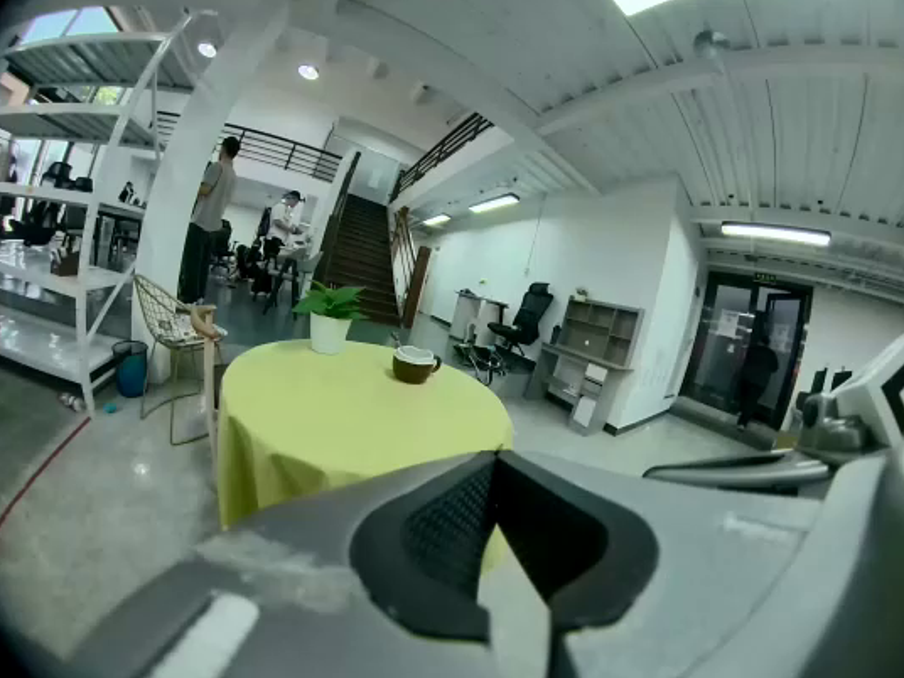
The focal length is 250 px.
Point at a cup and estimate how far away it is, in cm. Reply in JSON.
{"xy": [415, 365], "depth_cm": 56.1}
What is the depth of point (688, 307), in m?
2.86
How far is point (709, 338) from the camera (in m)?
3.35
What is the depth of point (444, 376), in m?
0.67
